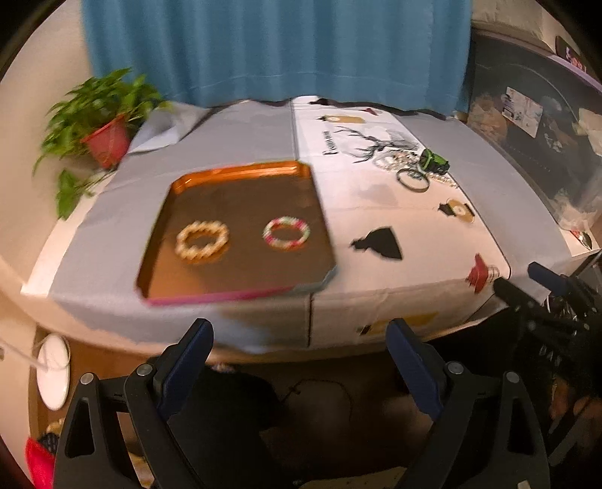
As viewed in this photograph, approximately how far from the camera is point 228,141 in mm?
487

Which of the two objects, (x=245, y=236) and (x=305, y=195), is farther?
(x=305, y=195)

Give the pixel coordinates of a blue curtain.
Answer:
[278, 52]

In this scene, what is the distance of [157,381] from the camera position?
63 millimetres

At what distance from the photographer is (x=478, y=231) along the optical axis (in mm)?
298

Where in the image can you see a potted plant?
[101,124]

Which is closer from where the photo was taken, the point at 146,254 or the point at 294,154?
the point at 146,254

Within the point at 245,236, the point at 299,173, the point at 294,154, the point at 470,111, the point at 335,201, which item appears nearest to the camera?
the point at 245,236

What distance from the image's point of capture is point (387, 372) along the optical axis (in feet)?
2.075

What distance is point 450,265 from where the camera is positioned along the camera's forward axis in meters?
0.262

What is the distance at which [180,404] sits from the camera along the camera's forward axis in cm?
6.8

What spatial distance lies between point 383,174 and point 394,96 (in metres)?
0.414

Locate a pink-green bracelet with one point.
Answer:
(286, 233)

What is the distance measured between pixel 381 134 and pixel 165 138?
58.1 cm

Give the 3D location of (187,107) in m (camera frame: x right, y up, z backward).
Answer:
(-0.321, 0.423, -0.508)

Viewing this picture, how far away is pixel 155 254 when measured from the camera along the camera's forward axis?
0.285 metres

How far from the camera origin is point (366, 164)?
402mm

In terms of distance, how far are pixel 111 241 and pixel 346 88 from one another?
0.715 meters

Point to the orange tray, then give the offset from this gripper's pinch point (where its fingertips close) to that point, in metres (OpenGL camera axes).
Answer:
(240, 229), offset (-0.079, 0.070, -0.176)

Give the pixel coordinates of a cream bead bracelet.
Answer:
(202, 242)

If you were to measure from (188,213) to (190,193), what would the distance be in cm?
5.3

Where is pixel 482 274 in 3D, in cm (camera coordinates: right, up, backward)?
(25.7, -2.6, -25.1)
